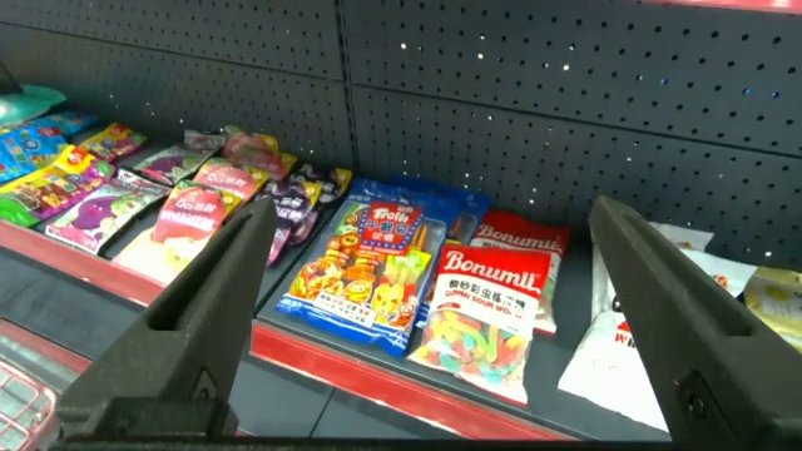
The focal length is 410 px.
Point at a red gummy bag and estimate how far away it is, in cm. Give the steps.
Pixel: (494, 307)
Edges: (429, 303), (533, 328)
Apparent span = sqrt((533 - 429)^2 + (328 - 303)^2) = 107 px
Actual span: about 11.6 cm
Depth = focal length * actual span / apparent span = 410 * 11.6 / 107 = 44.4 cm
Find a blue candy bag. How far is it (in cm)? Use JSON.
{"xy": [374, 262], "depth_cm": 50.4}
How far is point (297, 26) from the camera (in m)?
0.564
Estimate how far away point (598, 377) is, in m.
0.411
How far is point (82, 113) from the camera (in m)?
0.864
